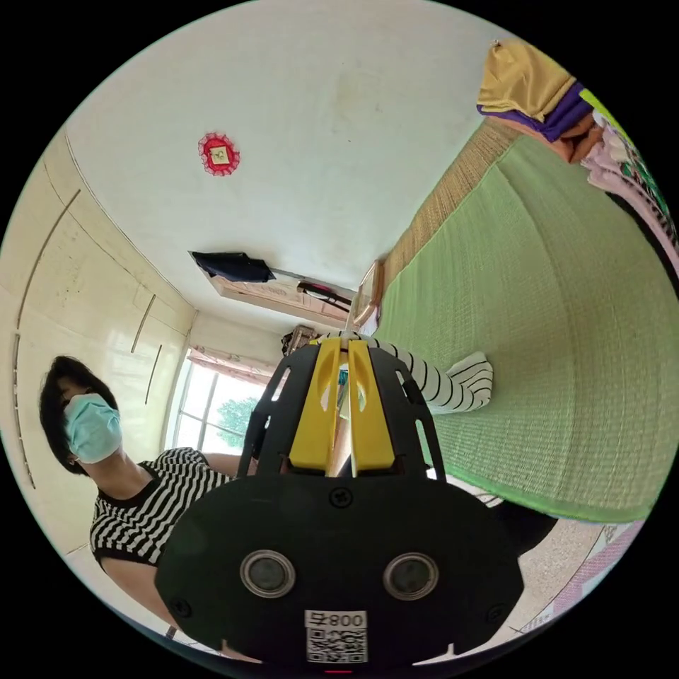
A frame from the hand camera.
Taking depth into account, what's the distance between the spot at pixel (x=452, y=361) and the spot at pixel (x=361, y=307)? Tell me briefly.
1.2 m or so.
Taking depth into account, what's the distance between the spot at pixel (x=191, y=321) and the spot at pixel (x=392, y=252)? Tell me briefly.
4.4 m or so.
Taking depth into account, what's the distance between the spot at pixel (x=322, y=296) and the spot at pixel (x=192, y=411)? Tell me briefly.
4.1 m or so.
Estimate depth: the spot at pixel (x=452, y=361). Tell me briefly.
It's roughly 0.6 m from the lens.
What distance is the spot at pixel (x=192, y=411) from the camera at? Tell me briefly.
Its depth is about 3.6 m.
